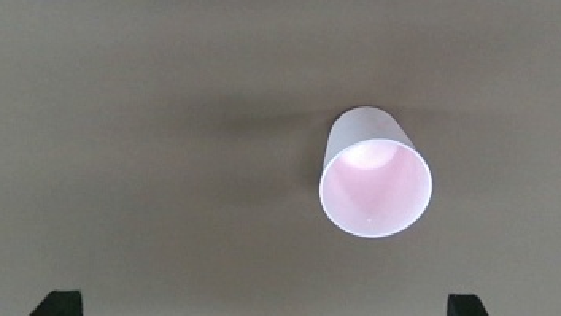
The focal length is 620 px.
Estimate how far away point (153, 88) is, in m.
0.47
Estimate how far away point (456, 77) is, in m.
0.48
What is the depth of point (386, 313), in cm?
55.0
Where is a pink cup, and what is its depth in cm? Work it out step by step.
Pixel: (377, 180)
Endpoints: (366, 237), (389, 115)
Apparent size = √((389 - 366)² + (237 - 115)²) = 124 px
Real size ≈ 8.9 cm
Distance = focal length · real size / apparent size = 620 · 8.9 / 124 = 44.5 cm
